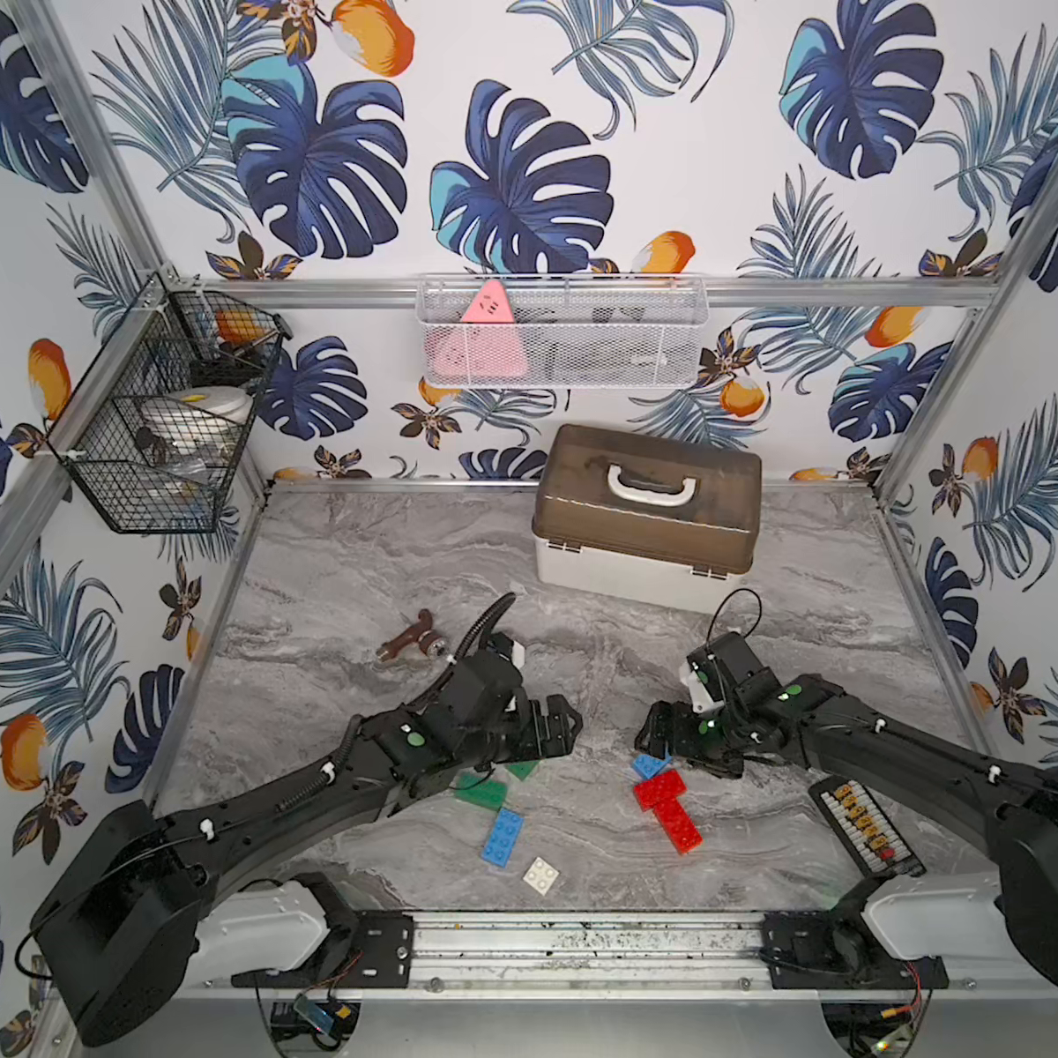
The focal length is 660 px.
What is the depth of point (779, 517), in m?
1.193
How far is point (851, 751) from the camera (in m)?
0.567
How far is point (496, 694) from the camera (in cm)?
63.8
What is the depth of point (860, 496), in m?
1.233
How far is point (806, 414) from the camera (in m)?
1.147
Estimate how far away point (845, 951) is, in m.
0.674
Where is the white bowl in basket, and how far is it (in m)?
(234, 402), 0.851 m
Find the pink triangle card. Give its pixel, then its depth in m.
(479, 346), 0.883 m
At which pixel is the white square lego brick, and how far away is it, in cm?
(541, 875), 80.1 cm
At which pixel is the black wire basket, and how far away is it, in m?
(155, 440), 0.836 m
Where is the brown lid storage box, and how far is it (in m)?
(638, 517), 0.915 m
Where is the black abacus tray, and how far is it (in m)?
(849, 805), 0.850 m
